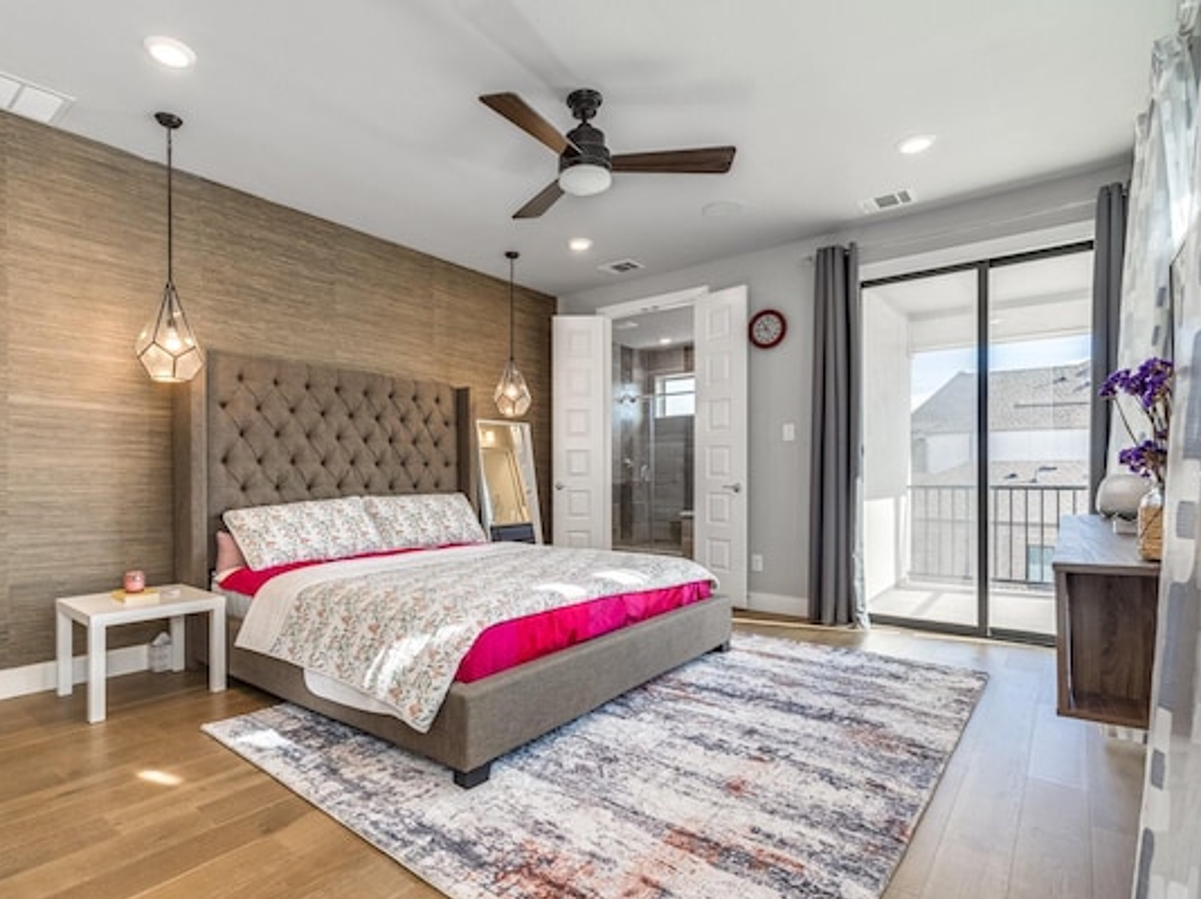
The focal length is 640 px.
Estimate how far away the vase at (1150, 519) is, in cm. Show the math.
Edges: (1151, 485), (1148, 562)
Real size ~ 18.5 cm
Apparent size = sqrt((1151 - 1148)**2 + (562 - 485)**2) = 77 px
Depth = focal length * real size / apparent size = 640 * 18.5 / 77 = 153.8 cm
